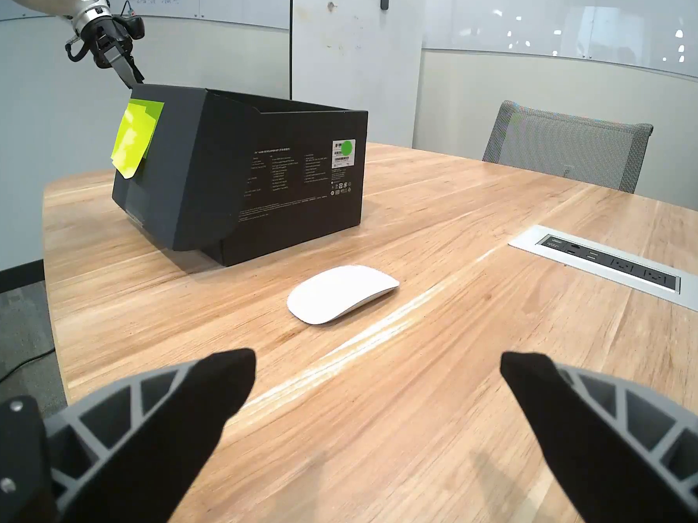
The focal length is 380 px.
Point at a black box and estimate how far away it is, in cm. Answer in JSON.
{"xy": [241, 178], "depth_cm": 37.3}
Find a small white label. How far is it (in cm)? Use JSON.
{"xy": [341, 145], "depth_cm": 46.5}
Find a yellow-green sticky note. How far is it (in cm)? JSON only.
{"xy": [137, 126], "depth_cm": 41.7}
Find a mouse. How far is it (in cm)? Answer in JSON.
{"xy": [345, 288], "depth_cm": 34.1}
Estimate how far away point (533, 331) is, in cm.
32.8
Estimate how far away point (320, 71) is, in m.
2.20
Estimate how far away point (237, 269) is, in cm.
39.2
